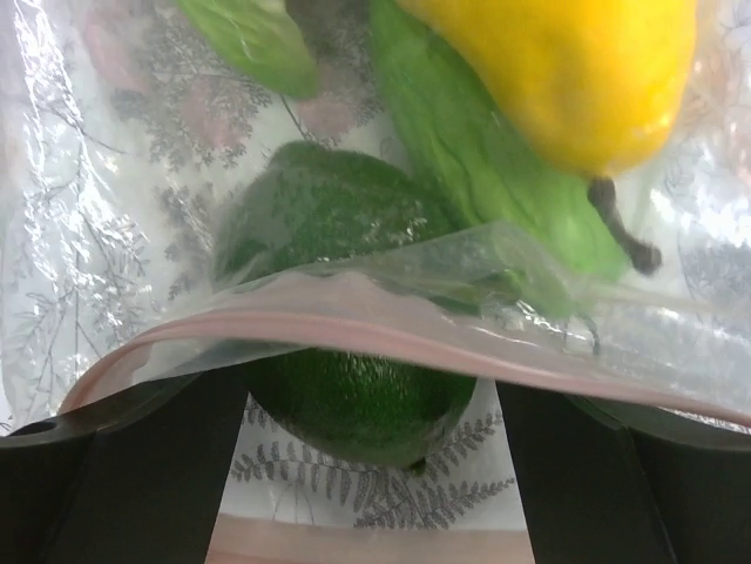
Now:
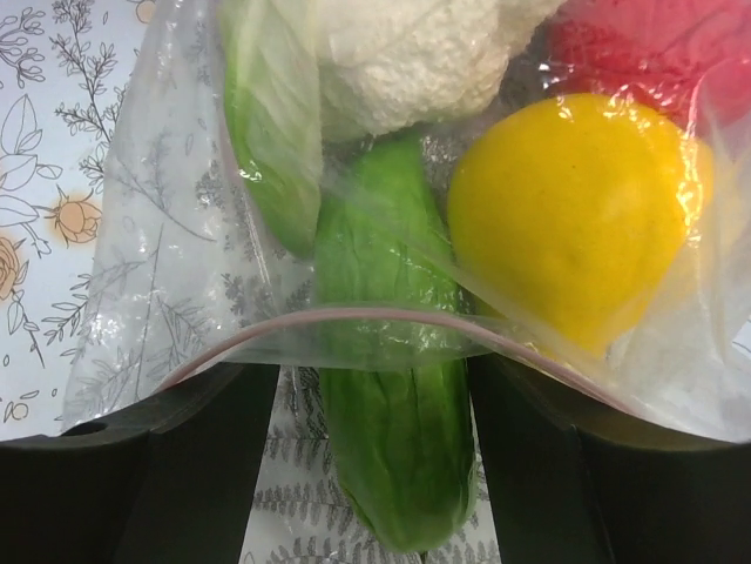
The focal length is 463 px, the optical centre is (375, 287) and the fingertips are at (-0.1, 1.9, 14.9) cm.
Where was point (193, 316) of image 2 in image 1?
[125, 236]
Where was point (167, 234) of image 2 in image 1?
[88, 153]
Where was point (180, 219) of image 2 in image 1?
[100, 137]
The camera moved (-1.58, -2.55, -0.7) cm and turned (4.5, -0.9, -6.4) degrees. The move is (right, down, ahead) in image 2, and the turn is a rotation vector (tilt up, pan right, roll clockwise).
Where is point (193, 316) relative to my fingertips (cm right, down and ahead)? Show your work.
In image 1: (125, 236)
Lens distortion: small
With the camera's turn undone = (125, 236) rotated by (-4.5, 0.9, 6.4) degrees = (141, 246)
Disparity in y = 246 - 316 = -70 px
Pixels from centre = 246 - 287 = -41 px
Depth = (focal length · move down - pixels from centre · move ahead) / disparity = (463 · (-2.55) - (-41) · (-0.7)) / (-70) = (-1180.65 - 28.7) / (-70) = -1209.35 / (-70) = 17.3 cm
Right of the camera = (x - centre x) · depth / focal length = (193 - 375) · 17.3 / 463 = -6.8 cm
Down from the camera = (y - centre y) · depth / focal length = (316 - 287) · 17.3 / 463 = 1.1 cm
Offset = (right, down, depth) - fingertips = (-6.8, 1.1, 17.3) - (-0.1, 1.9, 14.9) = (-6.7, -0.8, 2.4) cm
If I closed now, would that point be between the fingertips? no
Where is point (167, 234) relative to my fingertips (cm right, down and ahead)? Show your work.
In image 1: (88, 153)
Lens distortion: small
With the camera's turn undone = (88, 153) rotated by (-4.5, 0.9, 6.4) degrees = (118, 163)
Disparity in y = 163 - 234 = -71 px
Pixels from centre = 163 - 287 = -124 px
Depth = (focal length · move down - pixels from centre · move ahead) / disparity = (463 · (-2.55) - (-124) · (-0.7)) / (-71) = (-1180.65 - 86.8) / (-71) = -1267.45 / (-71) = 17.9 cm
Right of the camera = (x - centre x) · depth / focal length = (167 - 375) · 17.9 / 463 = -8.0 cm
Down from the camera = (y - centre y) · depth / focal length = (234 - 287) · 17.9 / 463 = -2.0 cm
Offset = (right, down, depth) - fingertips = (-8.0, -2.0, 17.9) - (-0.1, 1.9, 14.9) = (-7.9, -3.9, 3.0) cm
If I closed now, would that point be between the fingertips? no
